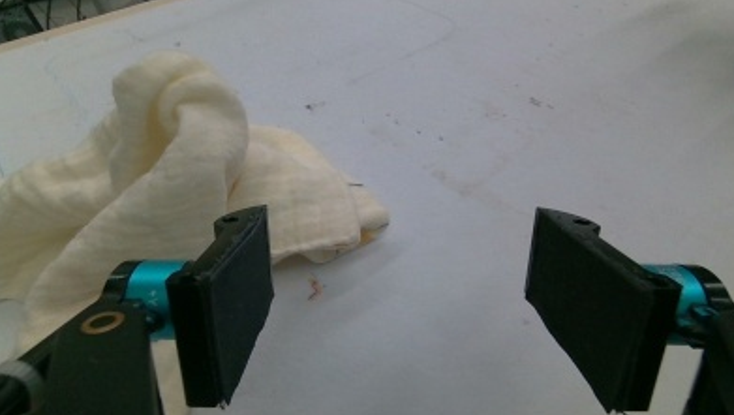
### Is it the case that the spot at pixel column 577, row 307 is closer to the camera than the spot at pixel column 483, row 203?
Yes.

### Is it the case that the spot at pixel column 624, row 83 is closer to the camera than the spot at pixel column 637, row 258?
No.

### Is it the case that the spot at pixel column 733, row 258 is closer to the camera than the spot at pixel column 395, row 34?
Yes.

### Please tell me the depth of the spot at pixel column 556, row 30 as seen from the camera. I need it in metres.
0.333 m.

### Distance of the spot at pixel column 733, row 258 relative to the spot at pixel column 556, row 30, in metres?
0.225 m.

